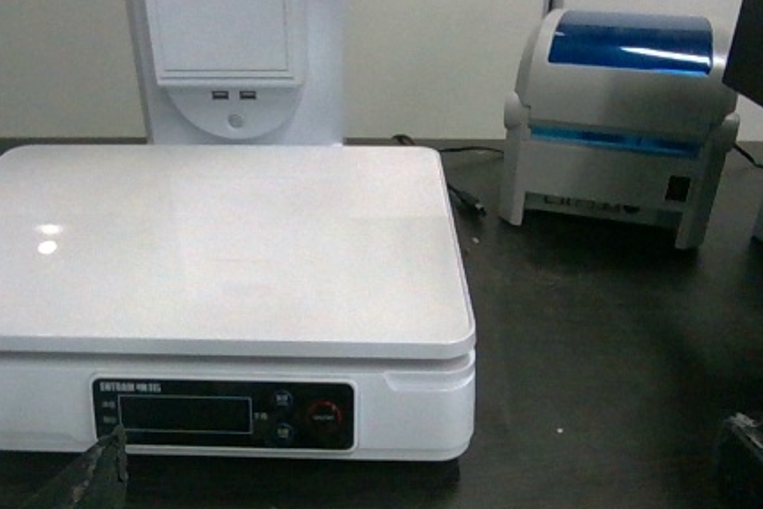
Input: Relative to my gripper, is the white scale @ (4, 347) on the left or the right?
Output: Left
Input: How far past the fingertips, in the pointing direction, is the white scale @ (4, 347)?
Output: Roughly 8.6 inches
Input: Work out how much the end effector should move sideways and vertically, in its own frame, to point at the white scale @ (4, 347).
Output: 7.2 inches left / 5.2 inches down
